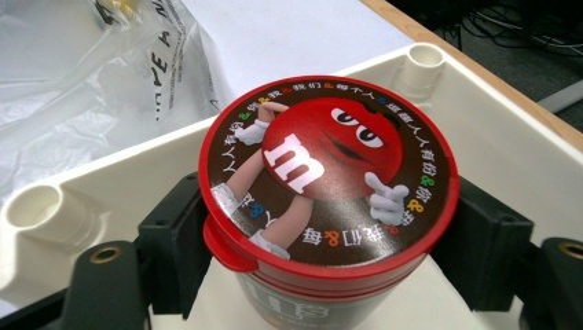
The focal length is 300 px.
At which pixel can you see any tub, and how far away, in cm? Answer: (327, 189), 7.1cm
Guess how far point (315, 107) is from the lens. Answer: 8.7cm.
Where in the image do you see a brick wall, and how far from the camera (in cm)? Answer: No brick wall in view.
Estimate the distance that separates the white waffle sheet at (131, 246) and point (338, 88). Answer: White waffle sheet not visible.
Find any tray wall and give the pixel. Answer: (123, 161)
